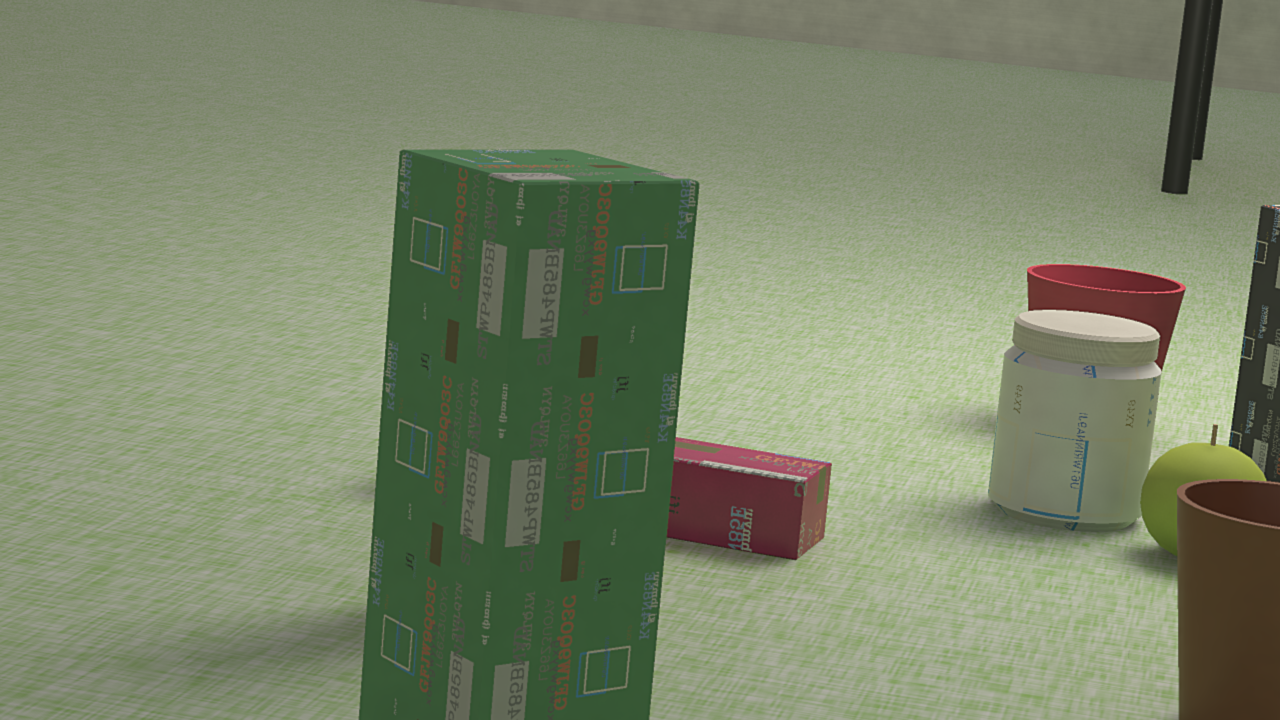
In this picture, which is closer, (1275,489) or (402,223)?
(402,223)

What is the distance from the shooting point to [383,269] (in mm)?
1903

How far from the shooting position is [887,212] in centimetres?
245.1

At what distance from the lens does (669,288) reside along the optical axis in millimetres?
862

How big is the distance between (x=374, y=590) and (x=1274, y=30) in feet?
11.939

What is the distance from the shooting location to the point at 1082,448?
131.4 centimetres

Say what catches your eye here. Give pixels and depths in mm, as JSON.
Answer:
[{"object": "jar", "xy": [1075, 420], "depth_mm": 1312}]

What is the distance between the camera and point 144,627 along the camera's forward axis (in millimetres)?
1042

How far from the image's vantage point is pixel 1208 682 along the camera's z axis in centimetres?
101.7

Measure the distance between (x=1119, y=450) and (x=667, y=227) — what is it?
52.2 cm

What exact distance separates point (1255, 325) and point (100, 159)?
3.901 feet

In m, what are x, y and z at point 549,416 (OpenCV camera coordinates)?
(-0.028, 0.018, 0.844)

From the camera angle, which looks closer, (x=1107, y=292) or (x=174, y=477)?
(x=174, y=477)

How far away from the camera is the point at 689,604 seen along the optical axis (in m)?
1.141

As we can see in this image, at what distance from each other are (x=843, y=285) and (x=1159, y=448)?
1.671 feet

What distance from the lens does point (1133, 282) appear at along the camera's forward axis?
1580mm

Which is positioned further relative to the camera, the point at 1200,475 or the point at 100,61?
the point at 100,61

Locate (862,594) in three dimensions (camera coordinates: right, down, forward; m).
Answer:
(0.098, 0.103, 1.180)
